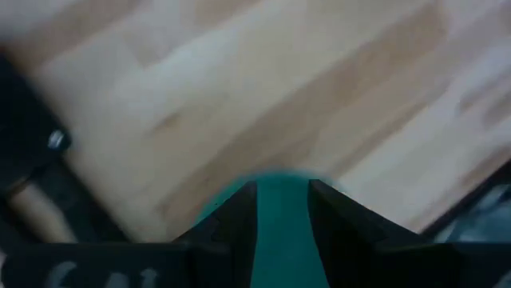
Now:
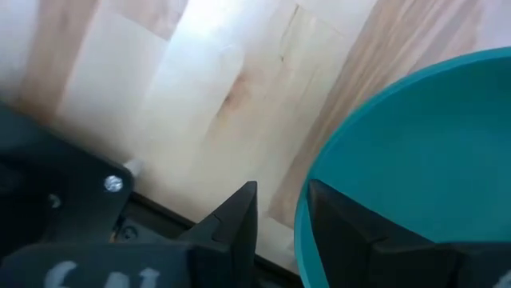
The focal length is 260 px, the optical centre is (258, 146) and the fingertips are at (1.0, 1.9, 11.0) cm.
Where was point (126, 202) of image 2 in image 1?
[53, 160]
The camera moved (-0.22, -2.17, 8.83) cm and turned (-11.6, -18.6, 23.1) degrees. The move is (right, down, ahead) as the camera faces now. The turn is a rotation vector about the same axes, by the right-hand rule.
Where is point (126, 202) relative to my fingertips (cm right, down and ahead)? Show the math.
Match in image 1: (53, 160)
Lens distortion: small
With the camera's turn undone = (53, 160) rotated by (11.6, 18.6, -23.1) degrees = (173, 161)
Disparity in x = 173 - 126 = 47 px
Pixels from centre = 173 - 258 = -85 px
Depth = (focal length * move right - pixels from centre * move ahead) / disparity = (260 * (-0.22) - (-85) * 8.83) / 47 = (-57.2 - (-750.55)) / 47 = 693.35 / 47 = 14.8 cm
Right of the camera = (x - centre x) * depth / focal length = (126 - 258) * 14.8 / 260 = -7.5 cm
Down from the camera = (y - centre y) * depth / focal length = (202 - 146) * 14.8 / 260 = 3.2 cm
From the fingertips = (right, down, depth) - fingertips = (-7.5, 3.2, 14.8) - (1.0, 1.9, 11.0) = (-8.5, 1.3, 3.8) cm
Between the fingers? no
